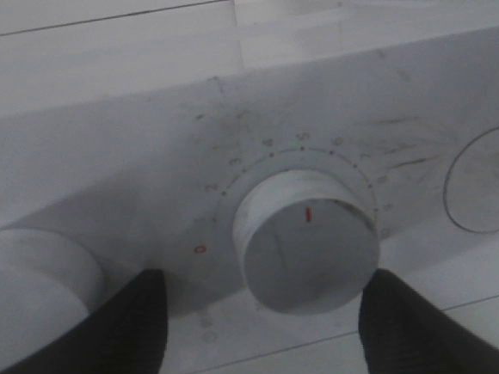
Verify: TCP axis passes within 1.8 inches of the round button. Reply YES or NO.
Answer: NO
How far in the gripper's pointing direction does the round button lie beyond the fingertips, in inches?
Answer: 0.8 inches
